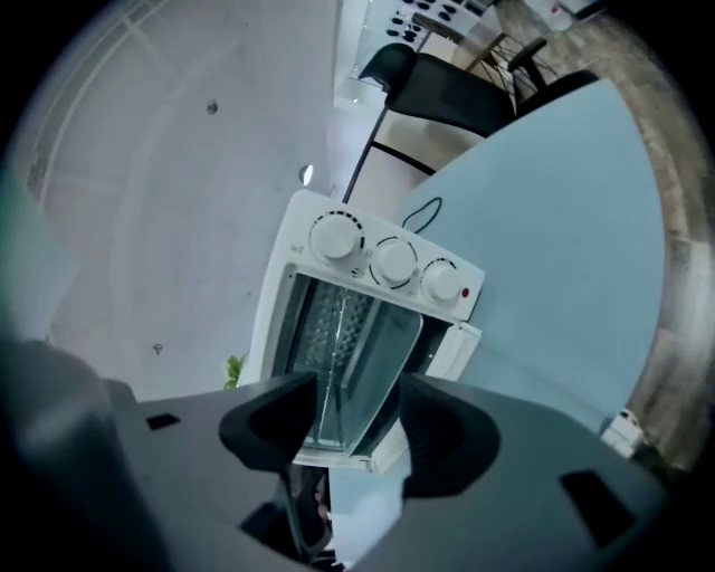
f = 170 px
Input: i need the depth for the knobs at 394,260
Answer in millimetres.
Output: 158 millimetres
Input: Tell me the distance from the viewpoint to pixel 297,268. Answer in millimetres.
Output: 164 millimetres
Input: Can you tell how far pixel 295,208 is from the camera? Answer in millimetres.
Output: 147 millimetres
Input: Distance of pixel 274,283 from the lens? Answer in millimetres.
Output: 158 millimetres
